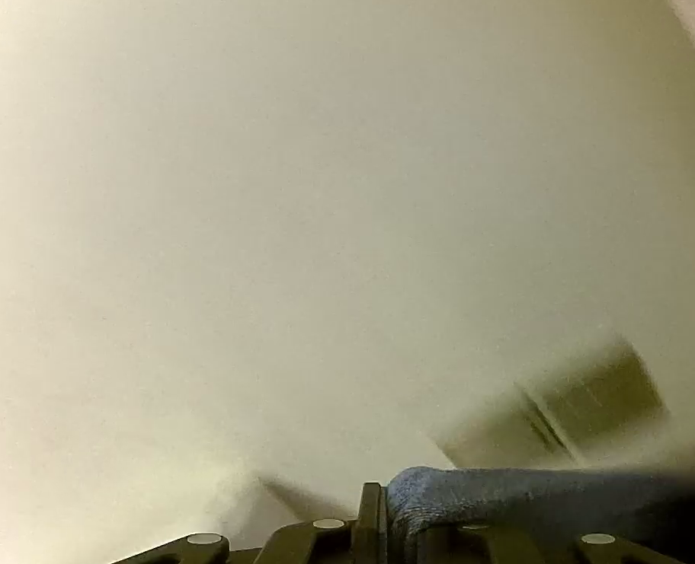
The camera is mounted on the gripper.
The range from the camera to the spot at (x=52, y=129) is 0.414 meters.
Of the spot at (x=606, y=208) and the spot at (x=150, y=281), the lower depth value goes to the spot at (x=606, y=208).
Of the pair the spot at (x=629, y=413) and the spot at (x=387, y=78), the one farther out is the spot at (x=629, y=413).
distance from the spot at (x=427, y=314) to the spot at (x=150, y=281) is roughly 0.223 meters
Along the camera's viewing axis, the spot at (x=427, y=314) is 0.412 meters out.
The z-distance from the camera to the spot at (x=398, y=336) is 0.425 meters.
